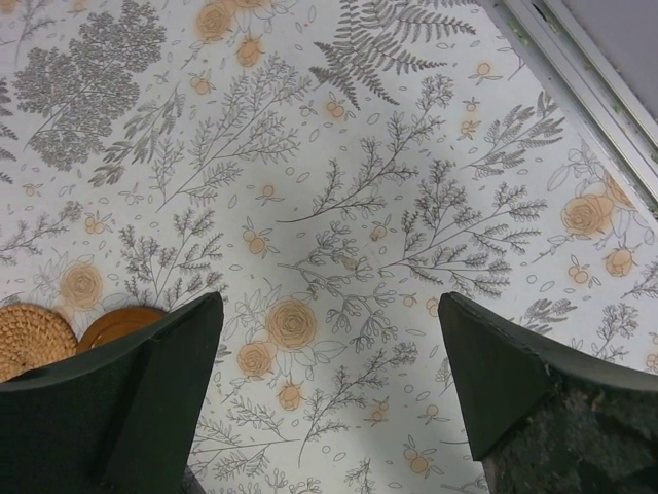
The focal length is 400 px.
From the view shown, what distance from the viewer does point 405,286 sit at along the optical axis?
0.961 feet

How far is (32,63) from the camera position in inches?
13.17

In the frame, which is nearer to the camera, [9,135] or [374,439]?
[374,439]

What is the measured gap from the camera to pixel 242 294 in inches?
12.27

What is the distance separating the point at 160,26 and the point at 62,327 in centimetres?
25.9

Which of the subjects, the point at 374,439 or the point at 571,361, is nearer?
the point at 571,361

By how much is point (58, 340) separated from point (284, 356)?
19.4 centimetres

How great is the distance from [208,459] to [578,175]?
34.9 cm

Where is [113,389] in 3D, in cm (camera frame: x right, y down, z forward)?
(-4.2, 2.7, 7.7)

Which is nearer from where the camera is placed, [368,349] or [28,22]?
[368,349]

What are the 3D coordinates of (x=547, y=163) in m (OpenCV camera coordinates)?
(0.149, -0.061, 0.277)

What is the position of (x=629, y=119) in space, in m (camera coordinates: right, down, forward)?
(0.204, -0.091, 0.274)

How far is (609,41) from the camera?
27.0 cm

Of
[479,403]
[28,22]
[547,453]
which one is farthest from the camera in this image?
[28,22]

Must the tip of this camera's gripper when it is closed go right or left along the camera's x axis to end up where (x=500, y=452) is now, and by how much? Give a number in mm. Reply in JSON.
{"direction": "right", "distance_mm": 42}

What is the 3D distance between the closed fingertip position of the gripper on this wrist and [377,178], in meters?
0.165

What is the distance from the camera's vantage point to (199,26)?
311mm

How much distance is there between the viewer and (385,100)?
0.956 feet

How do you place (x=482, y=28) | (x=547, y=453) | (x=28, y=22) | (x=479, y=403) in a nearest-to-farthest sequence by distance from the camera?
(x=547, y=453), (x=479, y=403), (x=482, y=28), (x=28, y=22)

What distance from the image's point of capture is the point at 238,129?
1.013 ft

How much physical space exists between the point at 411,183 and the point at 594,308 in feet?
0.500

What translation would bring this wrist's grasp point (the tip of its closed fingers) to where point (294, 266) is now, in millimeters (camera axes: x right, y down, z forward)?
(-28, -8, 156)

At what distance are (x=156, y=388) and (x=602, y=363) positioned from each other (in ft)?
0.326

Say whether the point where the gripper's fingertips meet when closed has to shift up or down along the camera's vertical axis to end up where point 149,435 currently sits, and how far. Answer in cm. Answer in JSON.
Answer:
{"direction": "down", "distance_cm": 2.4}

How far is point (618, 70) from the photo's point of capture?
0.890 feet

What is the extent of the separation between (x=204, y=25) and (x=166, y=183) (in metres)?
0.127

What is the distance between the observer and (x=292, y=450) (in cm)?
30.9
